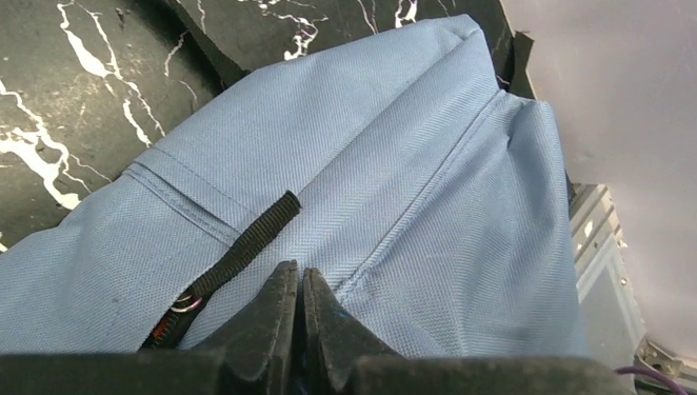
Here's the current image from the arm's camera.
Input: how far is it the spot at pixel (504,135) to the spot at pixel (211,259)
Give it in centimetres. Format: JSON
Output: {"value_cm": 15.8}
Input: how far away is the spot at pixel (211,259) from the camera in this shot
Give it in centimetres. Format: JSON
Output: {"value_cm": 15.8}
Input: Judge whether the spot at pixel (216,107) lies more than 11 centimeters away from the camera. Format: JSON
Output: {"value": true}
Input: Estimate depth: the spot at pixel (522,11). Give it in centimetres. Format: JSON
Output: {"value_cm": 47.1}
Input: camera to the spot at pixel (684,215) distance pls
Give it in centimetres. Format: JSON
Output: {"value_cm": 51.6}
Input: How far off is the spot at pixel (516,144) from whoever took this picture in centimetres? Format: JSON
Output: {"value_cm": 23.3}
Input: The spot at pixel (684,215) to the spot at pixel (67,30), how far in centimetres? Format: JSON
Output: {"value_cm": 59.1}
